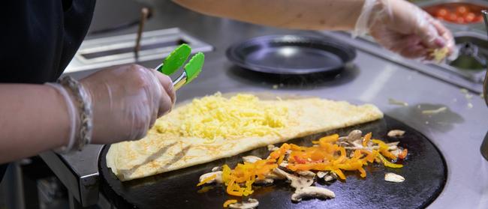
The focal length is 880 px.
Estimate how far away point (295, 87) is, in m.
1.416
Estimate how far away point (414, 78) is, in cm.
147.0
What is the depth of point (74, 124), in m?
0.931
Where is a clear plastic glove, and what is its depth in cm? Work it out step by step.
Location: (127, 102)
Edge pixels: (93, 119), (170, 79)
Size in pixels = sqrt((170 - 93)**2 + (119 - 79)**2) = 87 px
True size ~ 9.7 cm
Distance = focal length * true size / size in pixels = 880 * 9.7 / 87 = 98.1 cm
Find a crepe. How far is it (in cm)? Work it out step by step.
Location: (228, 139)
Edge pixels: (106, 157), (377, 108)
Size in pixels = sqrt((377 - 106)**2 + (157 - 108)**2) = 275 px
True size ~ 37.8 cm
Distance = focal length * true size / size in pixels = 880 * 37.8 / 275 = 121.0 cm
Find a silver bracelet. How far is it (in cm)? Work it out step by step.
Location: (83, 111)
Edge pixels: (73, 79), (87, 143)
Size in pixels = sqrt((87 - 73)**2 + (143 - 79)**2) = 66 px
True size ~ 7.1 cm
Distance = focal length * true size / size in pixels = 880 * 7.1 / 66 = 94.7 cm
